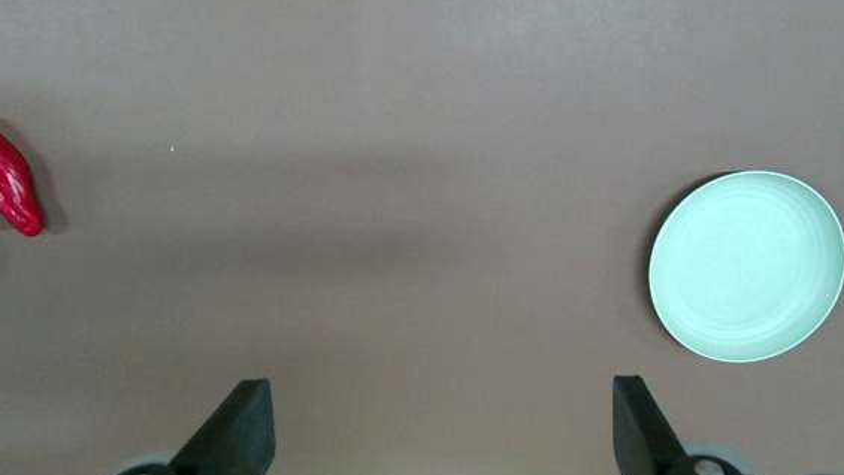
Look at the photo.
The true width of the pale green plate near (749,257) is 225 mm.
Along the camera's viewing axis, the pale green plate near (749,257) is 655 mm out.
